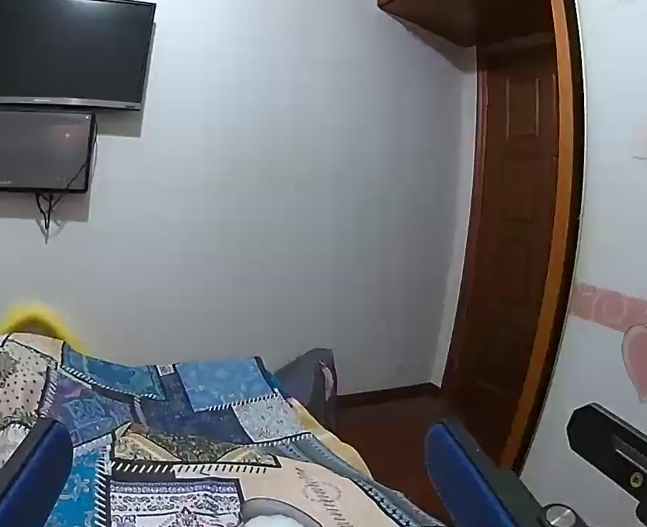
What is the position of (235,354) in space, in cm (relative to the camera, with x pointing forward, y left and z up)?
(180.1, 36.7, -38.0)

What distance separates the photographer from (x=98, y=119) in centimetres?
138.5

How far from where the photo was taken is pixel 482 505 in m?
0.09

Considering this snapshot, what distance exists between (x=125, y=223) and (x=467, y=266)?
173.3cm

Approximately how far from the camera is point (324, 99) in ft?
6.10

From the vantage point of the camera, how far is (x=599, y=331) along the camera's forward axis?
1101 mm

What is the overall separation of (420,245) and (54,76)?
6.036ft

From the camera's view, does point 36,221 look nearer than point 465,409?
Yes

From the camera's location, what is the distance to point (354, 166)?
1984 mm

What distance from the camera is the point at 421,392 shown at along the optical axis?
2445 millimetres

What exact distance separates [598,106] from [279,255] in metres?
1.36

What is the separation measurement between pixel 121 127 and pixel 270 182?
2.085 feet

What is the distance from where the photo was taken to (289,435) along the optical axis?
2.752 feet

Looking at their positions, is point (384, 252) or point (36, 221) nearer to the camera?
point (36, 221)

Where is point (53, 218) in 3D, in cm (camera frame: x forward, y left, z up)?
(134.8, 94.8, 17.8)

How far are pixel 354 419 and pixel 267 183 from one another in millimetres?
1201

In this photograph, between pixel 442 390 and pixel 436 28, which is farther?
pixel 442 390

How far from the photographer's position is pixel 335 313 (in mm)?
2043

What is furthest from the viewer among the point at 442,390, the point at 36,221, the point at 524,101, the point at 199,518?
the point at 442,390

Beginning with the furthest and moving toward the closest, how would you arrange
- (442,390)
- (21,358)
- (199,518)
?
(442,390) → (21,358) → (199,518)

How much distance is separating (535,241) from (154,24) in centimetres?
189.2

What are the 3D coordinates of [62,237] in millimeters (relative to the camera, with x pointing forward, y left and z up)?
(1376, 924, 110)

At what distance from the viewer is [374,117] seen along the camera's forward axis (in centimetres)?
200.9
